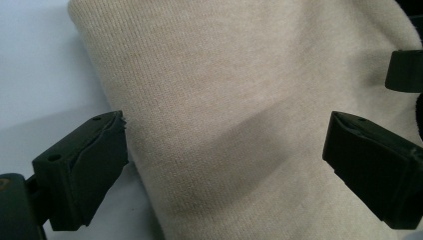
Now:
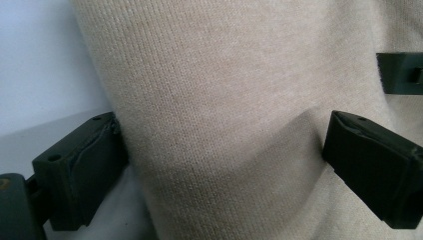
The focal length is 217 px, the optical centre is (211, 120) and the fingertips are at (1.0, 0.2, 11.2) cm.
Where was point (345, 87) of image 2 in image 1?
[312, 89]
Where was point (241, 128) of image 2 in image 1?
[213, 129]
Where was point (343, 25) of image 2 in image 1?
[311, 35]
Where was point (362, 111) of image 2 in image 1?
[327, 109]
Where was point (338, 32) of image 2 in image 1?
[306, 41]
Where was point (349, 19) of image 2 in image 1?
[316, 29]
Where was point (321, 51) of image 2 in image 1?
[291, 59]
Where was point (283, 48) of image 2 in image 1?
[253, 61]
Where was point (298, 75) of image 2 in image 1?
[268, 82]
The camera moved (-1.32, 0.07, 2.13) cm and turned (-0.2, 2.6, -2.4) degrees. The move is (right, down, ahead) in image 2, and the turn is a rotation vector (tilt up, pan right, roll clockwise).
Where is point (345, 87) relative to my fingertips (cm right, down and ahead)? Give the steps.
Same point in image 1: (312, 89)
Lens distortion: small
Corrected for the turn = (312, 89) rotated by (0.2, -2.6, 2.4) degrees = (301, 93)
Disparity in x = 301 - 345 = -44 px
Pixels from centre = 301 - 211 = 90 px
Depth = (focal length * move right - pixels from centre * move ahead) / disparity = (217 * (-1.32) - 90 * 2.13) / (-44) = (-286.44 - 191.7) / (-44) = -478.14 / (-44) = 10.9 cm
Right of the camera = (x - centre x) * depth / focal length = (345 - 211) * 10.9 / 217 = 6.7 cm
Down from the camera = (y - centre y) * depth / focal length = (87 - 120) * 10.9 / 217 = -1.7 cm
Offset = (right, down, depth) - fingertips = (6.7, -1.7, 10.9) - (1.0, 0.2, 11.2) = (5.7, -1.9, -0.3) cm
Would closing now pinch that exact spot? no
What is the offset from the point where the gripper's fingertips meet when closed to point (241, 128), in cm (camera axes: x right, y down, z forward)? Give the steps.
Same point in image 1: (213, 129)
Lens distortion: small
Corrected for the turn = (213, 129) rotated by (0.2, -2.6, 2.4) degrees = (203, 128)
Disparity in x = 203 - 241 = -38 px
Pixels from centre = 203 - 211 = -8 px
Depth = (focal length * move right - pixels from centre * move ahead) / disparity = (217 * (-1.32) - (-8) * 2.13) / (-38) = (-286.44 - (-17.04)) / (-38) = -269.4 / (-38) = 7.1 cm
Right of the camera = (x - centre x) * depth / focal length = (241 - 211) * 7.1 / 217 = 1.0 cm
Down from the camera = (y - centre y) * depth / focal length = (128 - 120) * 7.1 / 217 = 0.3 cm
Offset = (right, down, depth) - fingertips = (1.0, 0.3, 7.1) - (1.0, 0.2, 11.2) = (0.0, 0.1, -4.1) cm
Would closing now pinch that exact spot? maybe
